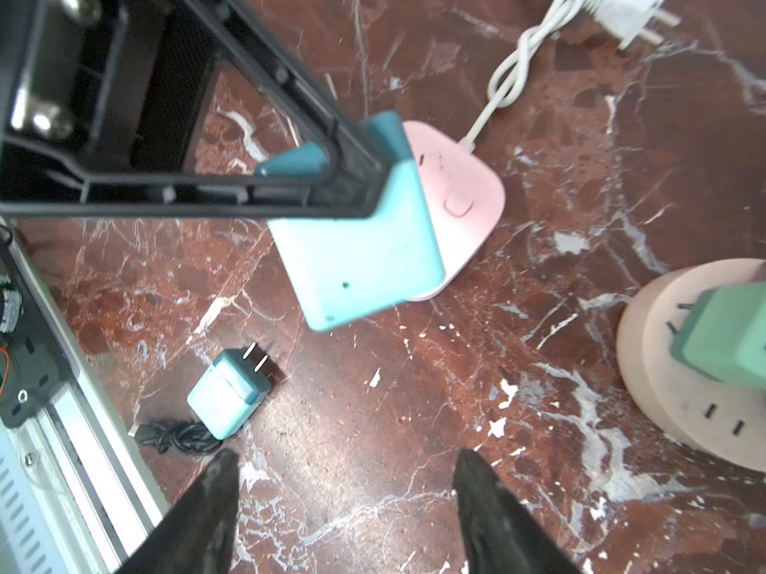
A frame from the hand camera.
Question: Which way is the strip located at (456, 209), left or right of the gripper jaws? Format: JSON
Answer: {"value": "right"}

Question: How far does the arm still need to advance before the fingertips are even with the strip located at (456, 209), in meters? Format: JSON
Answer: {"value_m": 0.155}

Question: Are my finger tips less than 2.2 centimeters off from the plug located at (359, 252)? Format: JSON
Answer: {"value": false}

